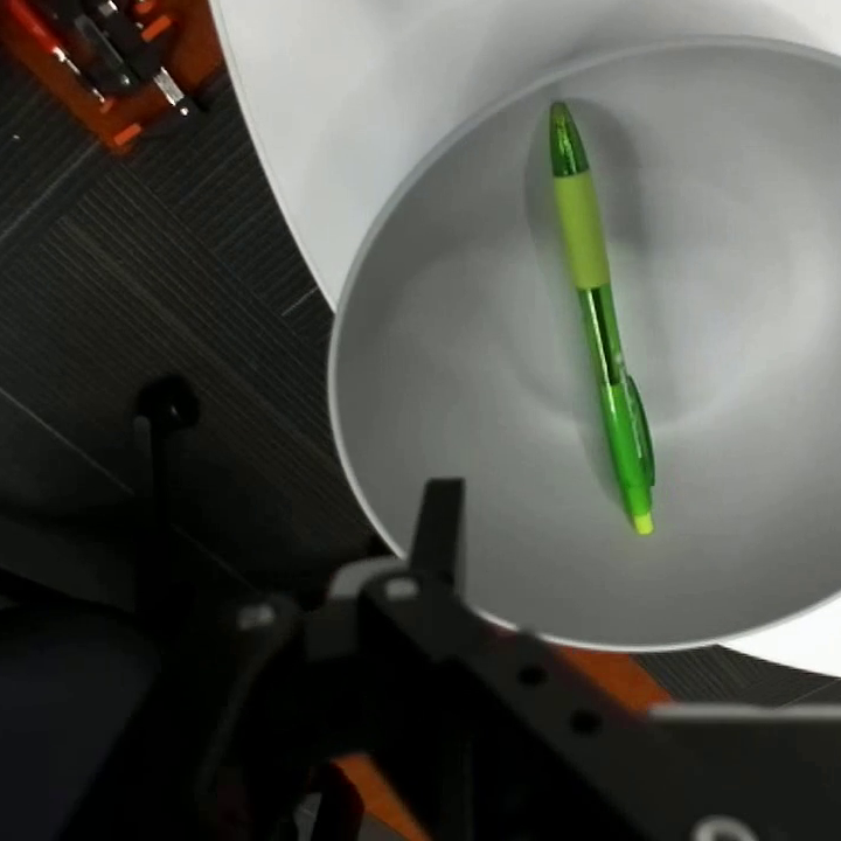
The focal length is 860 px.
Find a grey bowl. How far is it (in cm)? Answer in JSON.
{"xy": [817, 282], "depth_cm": 25.6}
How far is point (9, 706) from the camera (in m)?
0.775
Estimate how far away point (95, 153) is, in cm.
97.6
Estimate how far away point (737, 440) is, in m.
0.275
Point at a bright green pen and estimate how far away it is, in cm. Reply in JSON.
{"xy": [624, 418], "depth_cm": 26.8}
